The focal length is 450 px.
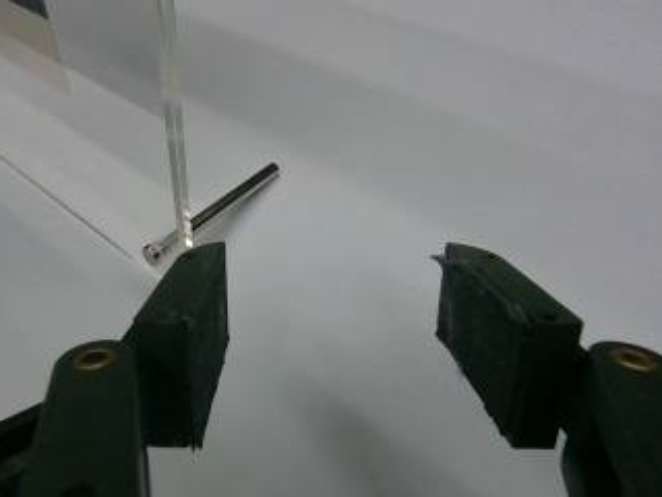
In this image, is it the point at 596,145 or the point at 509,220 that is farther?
the point at 596,145

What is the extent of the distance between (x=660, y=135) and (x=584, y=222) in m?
0.073

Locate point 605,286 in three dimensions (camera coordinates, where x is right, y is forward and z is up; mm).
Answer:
(97, 167, -14)

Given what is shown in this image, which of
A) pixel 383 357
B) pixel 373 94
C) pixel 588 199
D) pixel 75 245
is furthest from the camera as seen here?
pixel 373 94

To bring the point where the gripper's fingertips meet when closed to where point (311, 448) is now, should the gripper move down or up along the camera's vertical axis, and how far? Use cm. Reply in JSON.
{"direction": "down", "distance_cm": 5.1}

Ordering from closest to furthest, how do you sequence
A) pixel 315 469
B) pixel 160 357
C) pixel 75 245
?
pixel 160 357
pixel 315 469
pixel 75 245

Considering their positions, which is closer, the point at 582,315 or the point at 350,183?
the point at 582,315

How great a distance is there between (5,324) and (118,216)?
0.189 ft

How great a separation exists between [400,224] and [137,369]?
13.2cm

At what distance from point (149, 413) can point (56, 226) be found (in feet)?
0.463

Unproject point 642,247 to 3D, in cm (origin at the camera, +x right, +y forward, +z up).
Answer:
(11.7, 17.8, 0.0)

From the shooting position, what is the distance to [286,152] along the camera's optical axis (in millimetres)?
206

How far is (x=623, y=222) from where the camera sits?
0.608 feet

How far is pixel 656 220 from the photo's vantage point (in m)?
0.186

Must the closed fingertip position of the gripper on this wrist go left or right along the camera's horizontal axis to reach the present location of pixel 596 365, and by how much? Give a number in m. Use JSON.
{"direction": "right", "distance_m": 0.039}

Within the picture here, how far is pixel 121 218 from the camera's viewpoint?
0.180m

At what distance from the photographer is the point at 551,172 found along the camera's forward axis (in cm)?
20.1

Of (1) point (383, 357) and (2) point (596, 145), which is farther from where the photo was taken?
(2) point (596, 145)

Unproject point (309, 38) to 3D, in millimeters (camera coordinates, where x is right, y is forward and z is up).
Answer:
(-13, 267, 126)

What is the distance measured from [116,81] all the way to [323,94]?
0.376 feet

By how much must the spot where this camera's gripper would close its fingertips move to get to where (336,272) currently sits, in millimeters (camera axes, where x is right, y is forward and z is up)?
(1, 54, -2)

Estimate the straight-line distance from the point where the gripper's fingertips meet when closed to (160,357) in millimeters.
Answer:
53

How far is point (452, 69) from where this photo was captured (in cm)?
24.8

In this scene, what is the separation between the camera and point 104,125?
217 mm

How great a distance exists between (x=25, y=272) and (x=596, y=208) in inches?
8.94

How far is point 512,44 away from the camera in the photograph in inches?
10.38

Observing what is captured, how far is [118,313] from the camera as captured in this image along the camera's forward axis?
0.154 metres
